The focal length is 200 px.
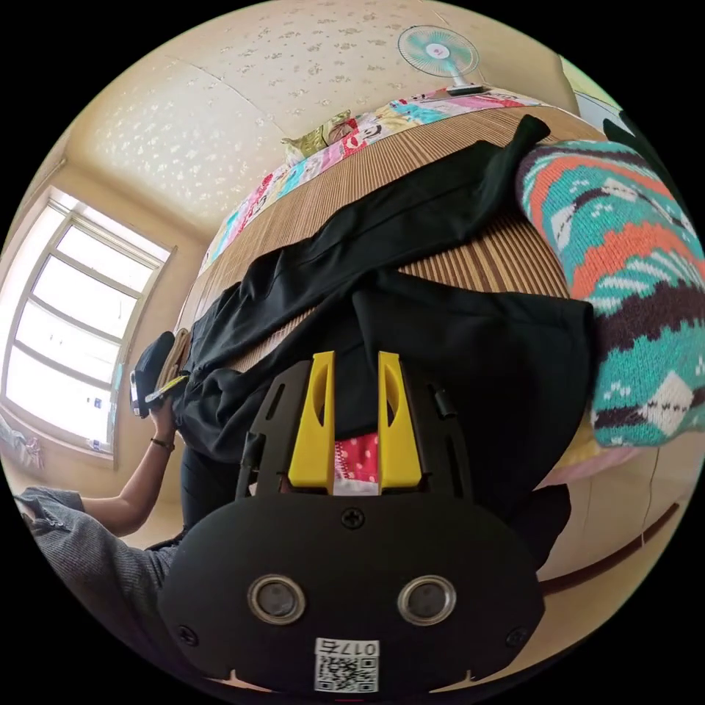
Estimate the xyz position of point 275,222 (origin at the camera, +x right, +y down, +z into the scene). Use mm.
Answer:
(-242, -433, 541)

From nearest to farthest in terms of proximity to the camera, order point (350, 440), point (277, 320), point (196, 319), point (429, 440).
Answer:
point (429, 440) → point (350, 440) → point (277, 320) → point (196, 319)

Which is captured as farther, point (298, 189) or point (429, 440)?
point (298, 189)

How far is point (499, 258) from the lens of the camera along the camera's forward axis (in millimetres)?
168

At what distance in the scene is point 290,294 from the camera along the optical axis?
30.5cm

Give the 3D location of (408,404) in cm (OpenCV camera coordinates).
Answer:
(2.5, 1.9, 8.5)

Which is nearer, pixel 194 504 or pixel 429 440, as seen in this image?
pixel 429 440

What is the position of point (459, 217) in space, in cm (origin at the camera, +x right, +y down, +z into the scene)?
(13.5, -17.6, 19.8)

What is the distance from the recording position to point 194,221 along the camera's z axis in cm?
121.8

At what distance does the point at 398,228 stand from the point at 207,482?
649 mm

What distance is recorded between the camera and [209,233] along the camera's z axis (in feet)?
4.491

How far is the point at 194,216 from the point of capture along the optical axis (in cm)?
117.0

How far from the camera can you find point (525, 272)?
149 mm

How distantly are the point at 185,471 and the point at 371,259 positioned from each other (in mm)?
650

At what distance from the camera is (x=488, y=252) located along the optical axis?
17.6 cm

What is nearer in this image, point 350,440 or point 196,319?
point 350,440

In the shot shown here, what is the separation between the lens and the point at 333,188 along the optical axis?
1.379ft

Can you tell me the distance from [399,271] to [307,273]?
0.496 feet

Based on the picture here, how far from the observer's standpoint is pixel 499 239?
172mm

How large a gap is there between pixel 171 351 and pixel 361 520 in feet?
3.111

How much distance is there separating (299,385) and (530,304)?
0.196m

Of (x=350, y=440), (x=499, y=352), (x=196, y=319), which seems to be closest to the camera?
(x=499, y=352)

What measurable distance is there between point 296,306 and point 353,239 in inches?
5.23
